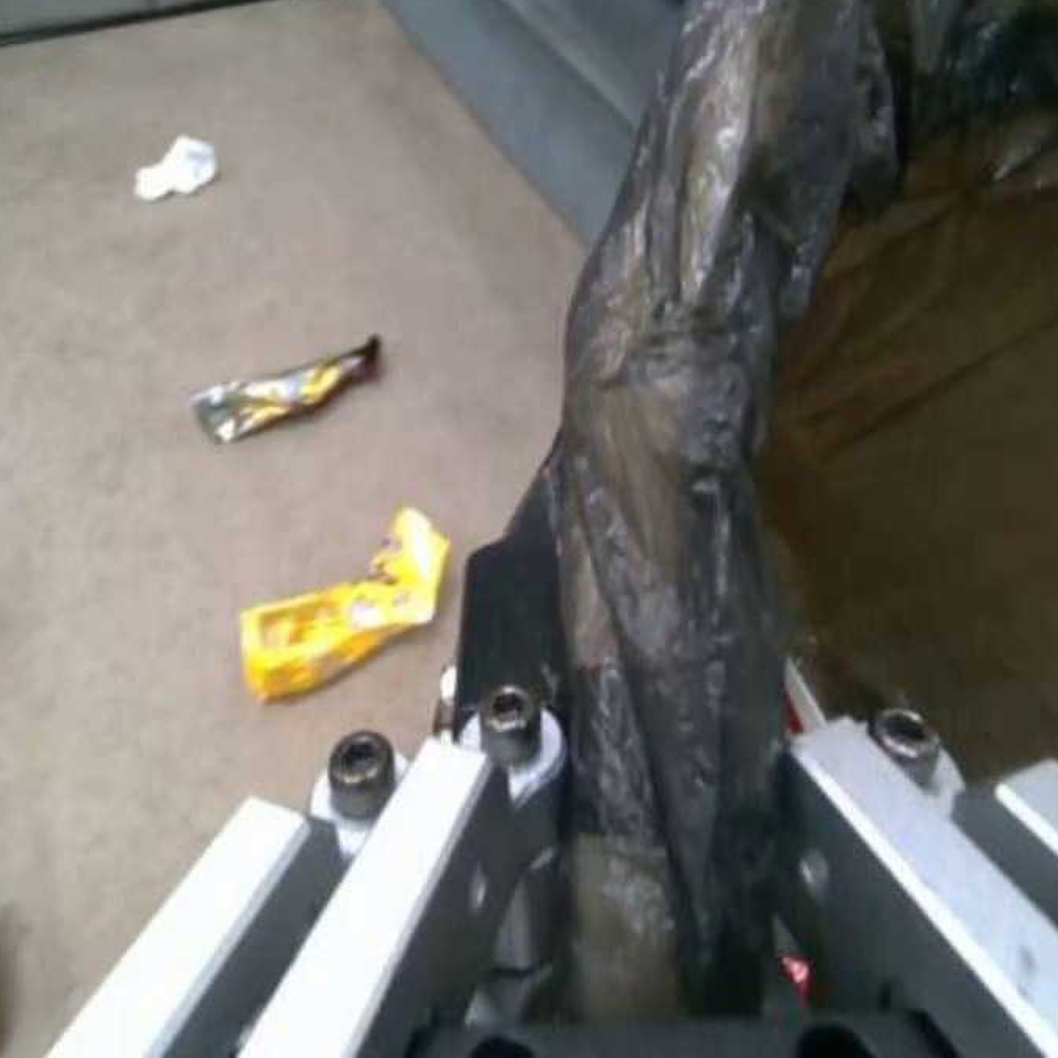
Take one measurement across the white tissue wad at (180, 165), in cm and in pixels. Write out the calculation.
Actual span ≈ 10.6 cm
Endpoints: (136, 174), (216, 159)
Span in the image = √((216 - 136)² + (174 - 159)²) = 81 px
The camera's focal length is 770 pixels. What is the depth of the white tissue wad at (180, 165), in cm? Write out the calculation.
Depth = focal length × actual span / span in the image = 770 × 10.6 / 81 = 100.8 cm
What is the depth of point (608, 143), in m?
0.898
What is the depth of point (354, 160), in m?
1.096
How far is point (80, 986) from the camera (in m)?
0.472
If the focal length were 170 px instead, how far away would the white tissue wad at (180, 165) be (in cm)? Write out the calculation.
Depth = focal length × actual span / span in the image = 170 × 10.6 / 81 = 22.2 cm
